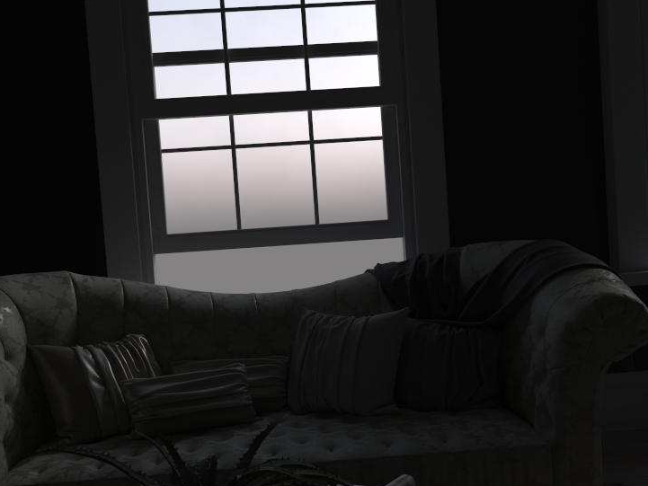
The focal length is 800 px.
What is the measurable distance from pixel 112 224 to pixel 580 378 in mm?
2553

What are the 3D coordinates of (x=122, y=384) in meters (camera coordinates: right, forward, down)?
(-0.83, 3.25, 0.58)

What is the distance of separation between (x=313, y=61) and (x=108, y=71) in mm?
1079

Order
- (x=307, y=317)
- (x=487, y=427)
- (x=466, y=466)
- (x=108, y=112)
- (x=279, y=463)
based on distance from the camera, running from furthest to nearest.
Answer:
(x=108, y=112) → (x=307, y=317) → (x=487, y=427) → (x=466, y=466) → (x=279, y=463)

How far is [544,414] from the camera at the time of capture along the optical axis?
2.92m

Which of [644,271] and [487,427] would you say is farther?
[644,271]

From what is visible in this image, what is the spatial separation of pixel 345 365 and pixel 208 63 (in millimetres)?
1897

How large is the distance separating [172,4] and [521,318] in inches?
97.7

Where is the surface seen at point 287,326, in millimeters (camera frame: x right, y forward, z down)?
(-173, 3739, 394)

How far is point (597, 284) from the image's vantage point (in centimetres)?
296

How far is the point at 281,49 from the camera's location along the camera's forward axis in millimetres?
4330

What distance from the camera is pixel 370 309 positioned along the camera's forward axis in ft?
12.2

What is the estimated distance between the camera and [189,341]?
3.68m

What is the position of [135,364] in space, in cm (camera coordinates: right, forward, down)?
(-82, 345, 53)

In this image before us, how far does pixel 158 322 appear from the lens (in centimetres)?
369

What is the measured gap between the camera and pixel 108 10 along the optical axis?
167 inches

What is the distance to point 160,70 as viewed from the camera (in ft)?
14.1

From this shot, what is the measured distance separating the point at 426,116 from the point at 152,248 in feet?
5.35

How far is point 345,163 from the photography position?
440cm

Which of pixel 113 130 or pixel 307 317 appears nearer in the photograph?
pixel 307 317

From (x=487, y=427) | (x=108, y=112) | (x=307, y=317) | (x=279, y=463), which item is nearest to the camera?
(x=279, y=463)

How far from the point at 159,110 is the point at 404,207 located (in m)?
1.41

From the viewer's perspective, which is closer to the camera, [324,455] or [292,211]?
[324,455]
